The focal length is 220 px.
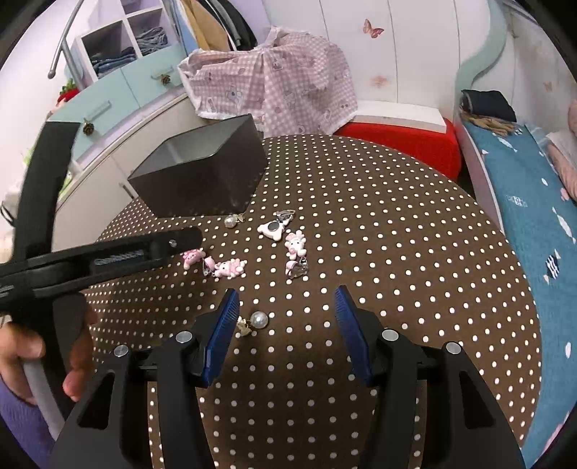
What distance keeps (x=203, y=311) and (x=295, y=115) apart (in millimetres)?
808

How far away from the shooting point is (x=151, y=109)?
761mm

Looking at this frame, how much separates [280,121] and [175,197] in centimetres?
62.8

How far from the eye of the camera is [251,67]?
606 millimetres

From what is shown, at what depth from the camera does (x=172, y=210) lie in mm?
238

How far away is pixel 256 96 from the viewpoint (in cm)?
68.2

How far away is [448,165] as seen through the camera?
2.997ft

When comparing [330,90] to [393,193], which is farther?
[330,90]

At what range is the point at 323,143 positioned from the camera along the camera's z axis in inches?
10.41

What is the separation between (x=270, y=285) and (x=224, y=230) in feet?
0.259

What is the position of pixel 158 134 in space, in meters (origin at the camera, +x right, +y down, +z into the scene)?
(-0.529, -0.448, 0.756)

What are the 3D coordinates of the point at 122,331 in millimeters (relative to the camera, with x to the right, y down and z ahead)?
(-156, 87, 160)

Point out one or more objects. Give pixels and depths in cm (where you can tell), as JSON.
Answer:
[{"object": "red box", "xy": [404, 144], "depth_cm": 97.5}, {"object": "pearl earring", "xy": [256, 321], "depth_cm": 13.9}, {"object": "pink checked cloth", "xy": [274, 79], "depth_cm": 63.3}, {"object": "blue sheet", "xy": [523, 202]}]

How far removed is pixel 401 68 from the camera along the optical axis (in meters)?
0.882

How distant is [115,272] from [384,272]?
6.36 inches

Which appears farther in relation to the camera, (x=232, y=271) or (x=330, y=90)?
(x=330, y=90)

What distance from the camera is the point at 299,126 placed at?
0.789 m

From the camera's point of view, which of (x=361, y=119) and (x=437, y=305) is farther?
(x=361, y=119)
